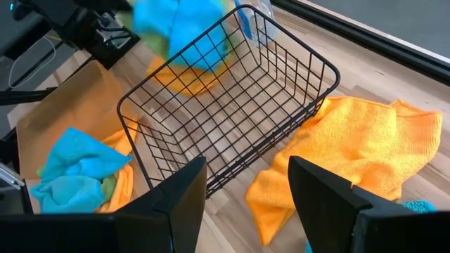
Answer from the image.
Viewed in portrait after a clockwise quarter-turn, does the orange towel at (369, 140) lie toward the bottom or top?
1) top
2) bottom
2
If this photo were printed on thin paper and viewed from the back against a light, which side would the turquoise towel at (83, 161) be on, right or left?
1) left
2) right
2
